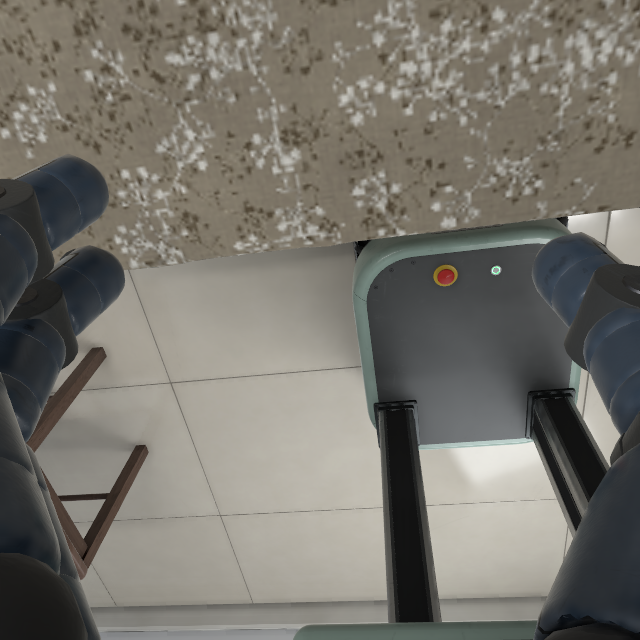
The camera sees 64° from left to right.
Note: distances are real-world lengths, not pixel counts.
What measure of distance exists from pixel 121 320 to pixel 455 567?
4.868ft

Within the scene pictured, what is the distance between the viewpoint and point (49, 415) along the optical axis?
125.9cm

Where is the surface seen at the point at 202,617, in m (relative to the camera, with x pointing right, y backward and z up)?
(-0.481, -2.112, -1.218)

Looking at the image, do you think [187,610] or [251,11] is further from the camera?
[187,610]

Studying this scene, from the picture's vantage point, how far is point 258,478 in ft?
5.73

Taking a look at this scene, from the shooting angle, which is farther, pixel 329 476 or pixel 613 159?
pixel 329 476

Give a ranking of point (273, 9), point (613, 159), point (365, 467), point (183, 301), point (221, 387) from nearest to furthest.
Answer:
point (273, 9), point (613, 159), point (183, 301), point (221, 387), point (365, 467)

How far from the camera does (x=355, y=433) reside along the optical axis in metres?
1.61

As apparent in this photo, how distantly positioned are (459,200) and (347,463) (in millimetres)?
1355

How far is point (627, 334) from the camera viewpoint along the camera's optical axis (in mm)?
94

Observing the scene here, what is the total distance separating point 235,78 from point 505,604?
2160mm

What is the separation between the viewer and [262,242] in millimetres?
489

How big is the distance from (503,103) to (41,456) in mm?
1855

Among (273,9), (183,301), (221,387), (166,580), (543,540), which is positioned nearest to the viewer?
(273,9)

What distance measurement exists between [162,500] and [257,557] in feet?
1.44

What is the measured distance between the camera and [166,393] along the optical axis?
5.191 feet

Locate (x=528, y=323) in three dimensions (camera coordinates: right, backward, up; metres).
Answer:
(0.436, -1.078, -0.007)

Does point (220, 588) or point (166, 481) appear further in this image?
point (220, 588)

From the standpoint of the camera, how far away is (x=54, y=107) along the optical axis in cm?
43.8

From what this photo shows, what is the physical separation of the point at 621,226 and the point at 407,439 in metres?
0.72

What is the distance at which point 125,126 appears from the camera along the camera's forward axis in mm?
442

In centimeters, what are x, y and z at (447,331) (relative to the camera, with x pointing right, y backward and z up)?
(27.2, -110.1, -2.5)

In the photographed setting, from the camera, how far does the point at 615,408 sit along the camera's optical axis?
0.09 metres
